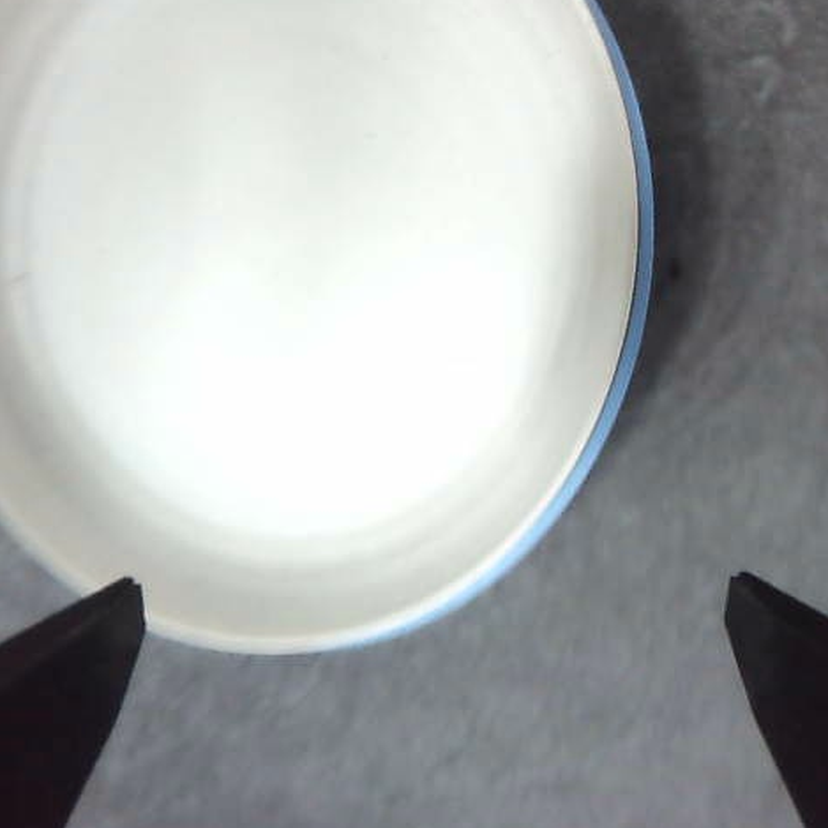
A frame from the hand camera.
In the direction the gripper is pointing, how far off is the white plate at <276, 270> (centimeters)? Approximately 12.0 cm.
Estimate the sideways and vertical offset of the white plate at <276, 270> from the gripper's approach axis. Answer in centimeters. The gripper should go 4.5 cm to the left and 2.8 cm up.
